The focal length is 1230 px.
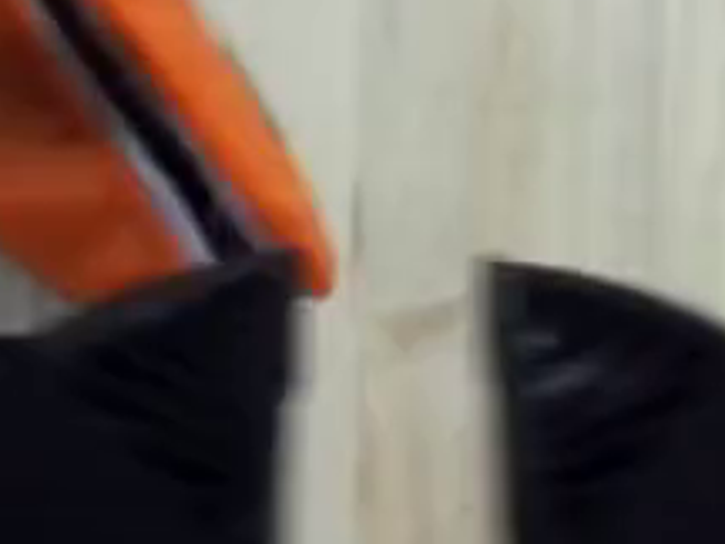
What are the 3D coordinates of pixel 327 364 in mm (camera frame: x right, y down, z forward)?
(-12, 33, 443)

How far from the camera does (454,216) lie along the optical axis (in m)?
0.456

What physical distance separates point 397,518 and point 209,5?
0.205 metres

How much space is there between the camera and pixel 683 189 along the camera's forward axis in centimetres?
50.5

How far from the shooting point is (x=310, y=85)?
0.418m

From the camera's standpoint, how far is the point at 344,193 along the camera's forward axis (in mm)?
432

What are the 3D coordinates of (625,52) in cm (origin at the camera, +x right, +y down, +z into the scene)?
(10.4, -8.7, 47.8)

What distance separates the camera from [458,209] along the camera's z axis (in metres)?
0.455

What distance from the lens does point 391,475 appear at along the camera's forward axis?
18.32 inches

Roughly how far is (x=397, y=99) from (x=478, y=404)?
124mm

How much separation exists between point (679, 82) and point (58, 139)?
0.926 feet

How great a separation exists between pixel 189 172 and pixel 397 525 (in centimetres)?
21.4

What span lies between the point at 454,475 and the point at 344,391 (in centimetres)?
6.3

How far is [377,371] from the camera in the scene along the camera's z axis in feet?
1.489

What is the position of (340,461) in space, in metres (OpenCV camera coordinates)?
(-0.008, 0.069, 0.454)

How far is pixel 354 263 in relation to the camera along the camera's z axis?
440mm

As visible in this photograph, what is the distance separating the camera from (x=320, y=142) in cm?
42.3
